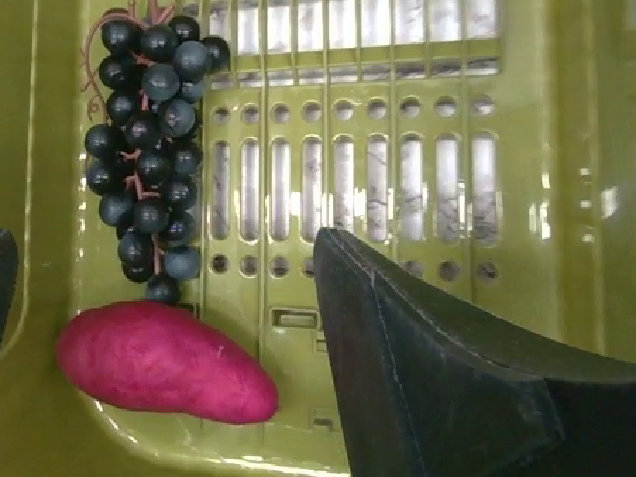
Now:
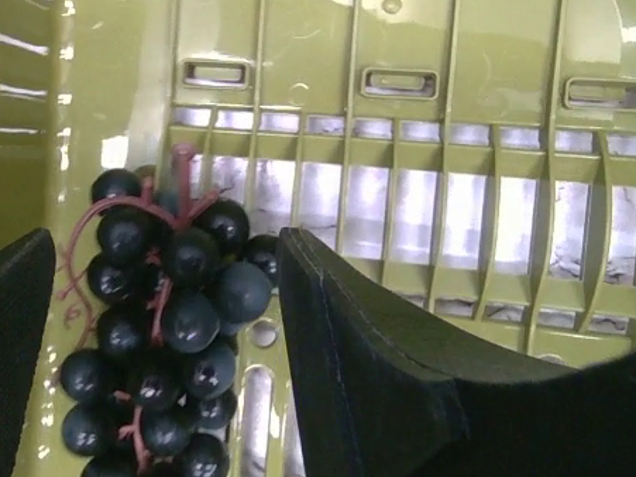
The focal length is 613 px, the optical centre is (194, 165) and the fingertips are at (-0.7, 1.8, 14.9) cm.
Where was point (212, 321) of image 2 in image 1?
[174, 77]
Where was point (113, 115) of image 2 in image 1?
out of view
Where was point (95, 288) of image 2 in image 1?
[104, 81]
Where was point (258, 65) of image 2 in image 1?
out of view
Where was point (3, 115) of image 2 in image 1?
[45, 3]
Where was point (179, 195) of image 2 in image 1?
[151, 6]
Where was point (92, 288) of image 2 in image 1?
[102, 81]
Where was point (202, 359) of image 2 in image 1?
[170, 106]
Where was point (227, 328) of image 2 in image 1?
[187, 89]
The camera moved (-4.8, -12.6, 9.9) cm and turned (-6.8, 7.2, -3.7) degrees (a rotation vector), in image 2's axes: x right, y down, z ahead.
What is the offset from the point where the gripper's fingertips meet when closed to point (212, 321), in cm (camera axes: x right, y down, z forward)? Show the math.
Same point in image 1: (174, 77)
Lens distortion: small
With the camera's turn undone = (174, 77) rotated by (6.8, -7.2, 3.7) degrees = (103, -4)
Parallax in y = -4 − 321 = -325 px
Pixels from centre = -4 − 165 = -169 px
Depth = (focal length × move down − pixels from centre × move ahead) / parallax = (613 × (-12.6) − (-169) × 9.9) / (-325) = (-7723.8 − (-1673.1)) / (-325) = -6050.7 / (-325) = 18.6 cm
Right of the camera = (x − centre x) × depth / focal length = (212 − 194) × 18.6 / 613 = 0.5 cm
Down from the camera = (y − centre y) × depth / focal length = (321 − 165) × 18.6 / 613 = 4.7 cm
Offset = (right, down, depth) − fingertips = (0.5, 4.7, 18.6) − (-0.7, 1.8, 14.9) = (1.2, 2.9, 3.7) cm
Between the fingers? no
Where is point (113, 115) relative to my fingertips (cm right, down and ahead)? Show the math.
Same point in image 1: out of view, so can't triangulate
Depth by eye ≈ 22.7 cm
Right of the camera = (x − centre x) × depth / focal length = (113 − 194) × 22.7 / 613 = -3.0 cm
Down from the camera = (y − centre y) × depth / focal length = (115 − 165) × 22.7 / 613 = -1.9 cm
Offset = (right, down, depth) − fingertips = (-3.0, -1.9, 22.7) − (-0.7, 1.8, 14.9) = (-2.3, -3.7, 7.8) cm
Between the fingers? no
